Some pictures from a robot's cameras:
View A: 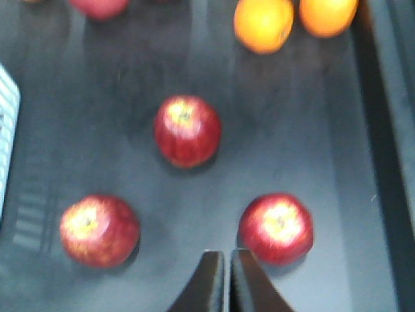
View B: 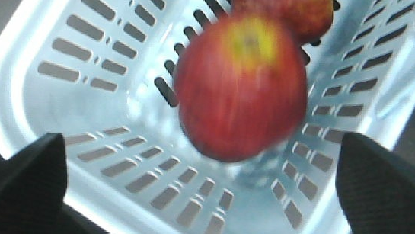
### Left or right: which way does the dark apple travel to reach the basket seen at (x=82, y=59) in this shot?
Left

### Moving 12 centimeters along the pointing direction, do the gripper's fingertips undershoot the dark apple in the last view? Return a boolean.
False

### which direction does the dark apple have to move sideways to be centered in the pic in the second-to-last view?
Right

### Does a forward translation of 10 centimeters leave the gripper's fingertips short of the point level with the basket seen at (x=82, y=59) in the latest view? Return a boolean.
True

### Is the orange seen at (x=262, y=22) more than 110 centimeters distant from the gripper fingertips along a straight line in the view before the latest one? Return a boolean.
False

